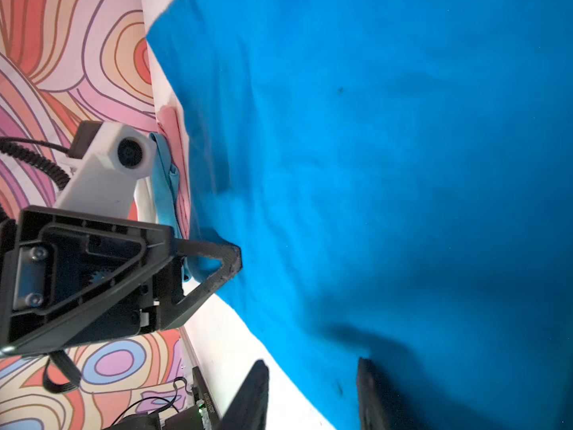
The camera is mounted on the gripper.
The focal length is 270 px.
1. Say which is nearer to the lens: pixel (415,297) or pixel (79,337).
a: pixel (79,337)
b: pixel (415,297)
b: pixel (415,297)
2. Say which is nearer to the lens: pixel (107,289) or pixel (366,24).
a: pixel (366,24)
b: pixel (107,289)
a: pixel (366,24)
3. Say which is nearer to the lens: pixel (321,167) or pixel (439,274).
a: pixel (439,274)
b: pixel (321,167)
a: pixel (439,274)
4. depth of pixel (254,101)
a: 11.8 centimeters
b: 23.2 centimeters
a: 11.8 centimeters
5. If I drew a straight line from pixel (79,337) to pixel (439,274), how long would it be?
a: 18.2 centimeters
b: 32.8 centimeters
c: 10.1 centimeters
d: 58.9 centimeters
a: 18.2 centimeters
6. Determine the distance from pixel (415,297) to pixel (321,167).
a: 4.7 centimeters
b: 0.5 centimeters
c: 2.2 centimeters
d: 1.0 centimeters
a: 4.7 centimeters
